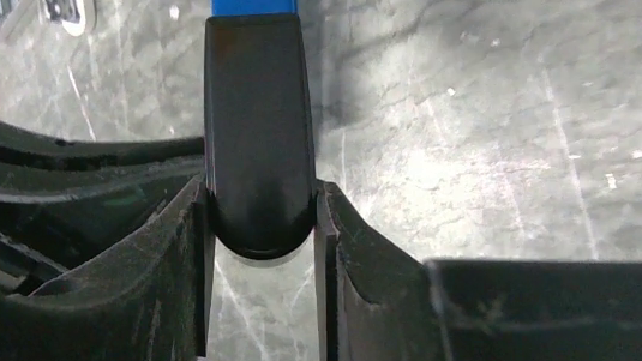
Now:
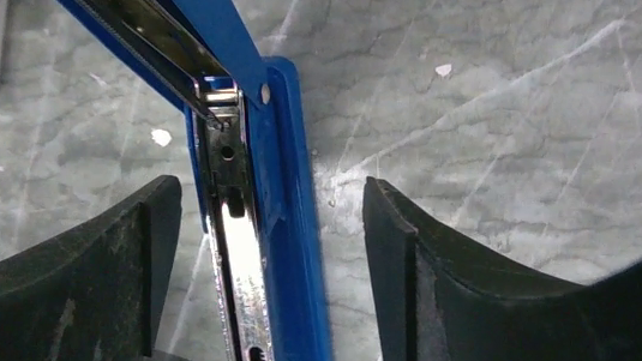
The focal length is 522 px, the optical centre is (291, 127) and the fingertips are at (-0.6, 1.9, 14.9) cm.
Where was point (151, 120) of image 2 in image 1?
[166, 3]
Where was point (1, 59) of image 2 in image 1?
out of view
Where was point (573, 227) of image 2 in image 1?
out of view
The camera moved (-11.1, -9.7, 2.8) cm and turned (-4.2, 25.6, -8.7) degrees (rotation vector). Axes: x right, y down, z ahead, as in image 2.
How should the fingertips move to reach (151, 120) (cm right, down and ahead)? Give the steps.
Same point in image 1: (166, 3)
Lens distortion: small
Without the rotation = (166, 3) rotated by (4.2, -25.6, 8.7) degrees = (-107, -118)
Shift in x = -107 − 151 = -258 px
Pixels from centre = -107 − 291 = -398 px
Depth = (focal length × move right − pixels from centre × move ahead) / shift = (522 × (-11.1) − (-398) × 2.8) / (-258) = (-5794.2 − (-1114.4)) / (-258) = -4679.8 / (-258) = 18.1 cm
Right of the camera = (x − centre x) × depth / focal length = (151 − 291) × 18.1 / 522 = -4.9 cm
Down from the camera = (y − centre y) × depth / focal length = (120 − 127) × 18.1 / 522 = -0.2 cm
Offset = (right, down, depth) − fingertips = (-4.9, -0.2, 18.1) − (-0.6, 1.9, 14.9) = (-4.3, -2.1, 3.2) cm
Between the fingers? no
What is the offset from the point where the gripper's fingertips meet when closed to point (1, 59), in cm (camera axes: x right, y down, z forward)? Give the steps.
Same point in image 1: out of view, so can't triangulate
Estimated depth ≈ 19.2 cm
Right of the camera = (x − centre x) × depth / focal length = (1 − 291) × 19.2 / 522 = -10.7 cm
Down from the camera = (y − centre y) × depth / focal length = (59 − 127) × 19.2 / 522 = -2.5 cm
Offset = (right, down, depth) − fingertips = (-10.7, -2.5, 19.2) − (-0.6, 1.9, 14.9) = (-10.1, -4.4, 4.3) cm
Between the fingers? no
